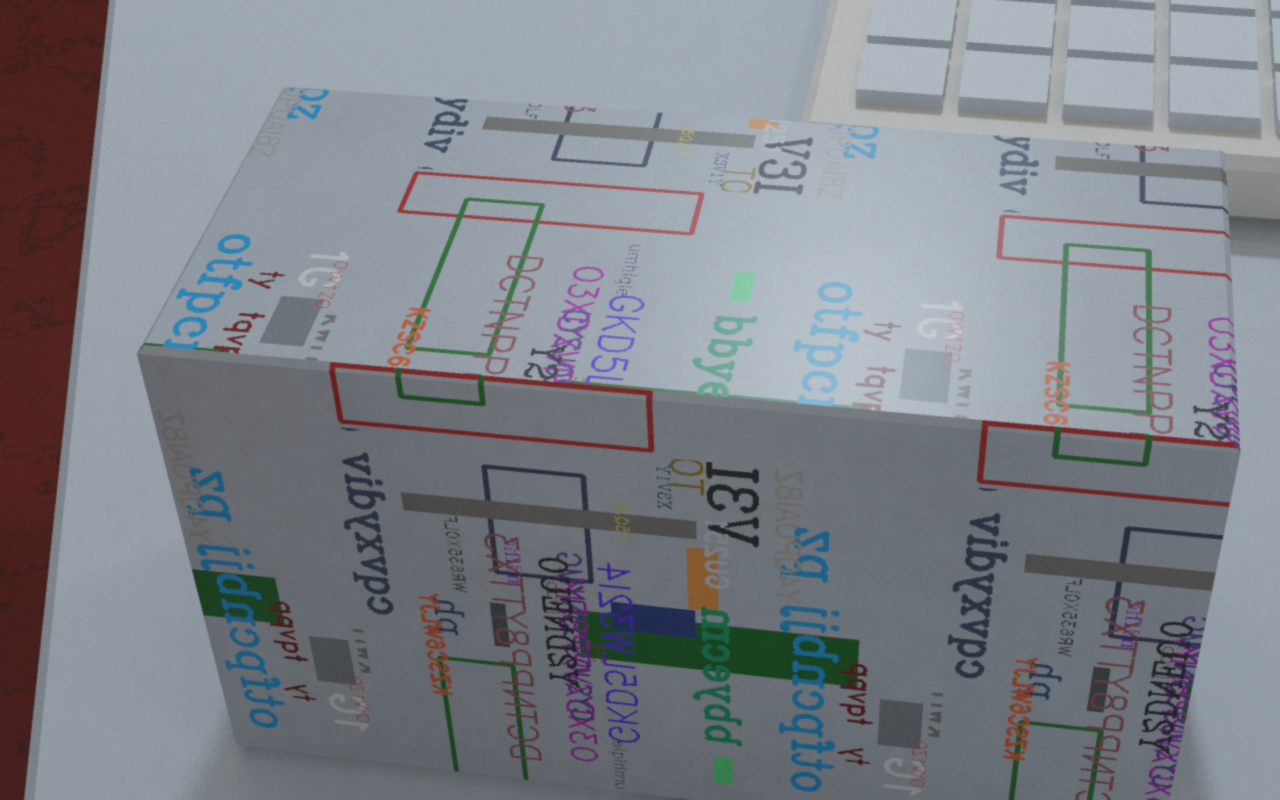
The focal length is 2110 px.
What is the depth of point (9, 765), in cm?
112.3
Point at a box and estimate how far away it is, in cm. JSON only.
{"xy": [705, 448], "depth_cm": 24.5}
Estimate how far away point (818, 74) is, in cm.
40.2
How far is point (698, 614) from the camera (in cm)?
26.4
